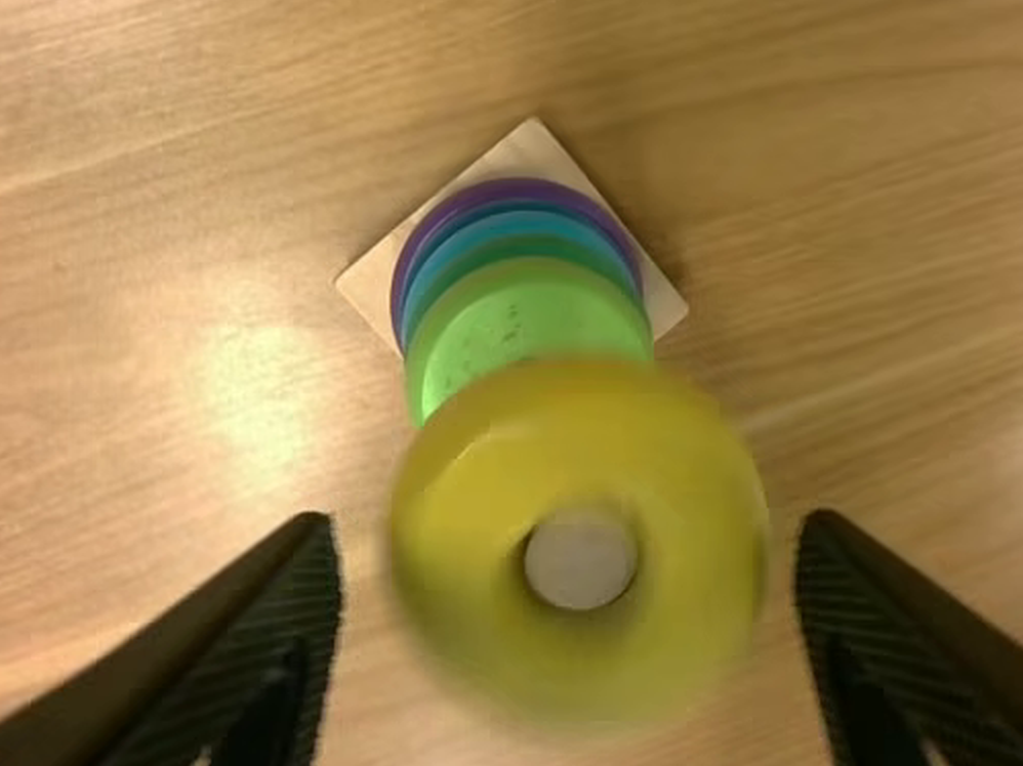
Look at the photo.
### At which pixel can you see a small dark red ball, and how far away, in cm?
not visible

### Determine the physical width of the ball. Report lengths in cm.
not found

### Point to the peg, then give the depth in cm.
[581, 558], 10.0 cm

